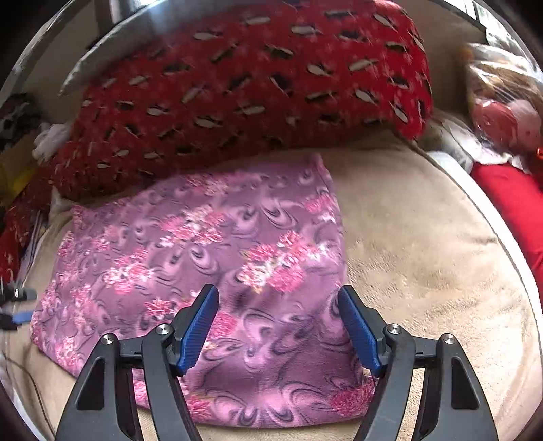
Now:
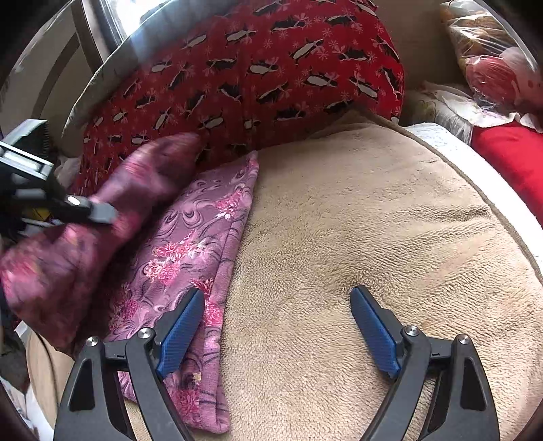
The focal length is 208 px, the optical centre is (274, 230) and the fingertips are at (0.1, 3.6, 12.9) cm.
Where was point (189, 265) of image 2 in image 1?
[319, 269]
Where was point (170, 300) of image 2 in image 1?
[303, 307]
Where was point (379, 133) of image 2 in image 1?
[418, 160]
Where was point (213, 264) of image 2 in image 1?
[342, 267]
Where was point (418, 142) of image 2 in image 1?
[445, 173]
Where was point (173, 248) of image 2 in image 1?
[271, 250]
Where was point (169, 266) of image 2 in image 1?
[285, 272]
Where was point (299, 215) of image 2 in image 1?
[384, 226]
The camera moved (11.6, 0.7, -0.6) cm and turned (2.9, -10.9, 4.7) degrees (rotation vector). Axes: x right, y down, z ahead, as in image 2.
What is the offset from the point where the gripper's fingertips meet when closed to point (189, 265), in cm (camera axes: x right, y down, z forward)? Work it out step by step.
Match in image 1: (319, 269)
Lens distortion: small
With the camera's turn undone = (319, 269) rotated by (-2.9, 10.9, -4.7) degrees = (367, 277)
Disparity in x = 367 - 189 = 178 px
Pixels from centre = 367 - 274 = 93 px
Depth = (focal length * move right - pixels from centre * move ahead) / disparity = (208 * 11.6 - 93 * (-0.6)) / 178 = (2412.8 - (-55.8)) / 178 = 2468.6 / 178 = 13.9 cm
Right of the camera: about -6.1 cm
Down from the camera: about 2.5 cm
From the fingertips = (right, down, depth) - fingertips = (-6.1, 2.5, 13.9) - (0.1, 3.6, 12.9) = (-6.2, -1.1, 1.0) cm
Would closing now pinch that exact spot? no
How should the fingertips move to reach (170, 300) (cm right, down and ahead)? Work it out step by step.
Match in image 1: (303, 307)
Lens distortion: too large to triangulate
Depth: about 11.9 cm
Right of the camera: about -6.9 cm
Down from the camera: about 4.6 cm
From the fingertips = (right, down, depth) - fingertips = (-6.9, 4.6, 11.9) - (0.1, 3.6, 12.9) = (-7.0, 1.0, -1.0) cm
Would closing now pinch that exact spot? no
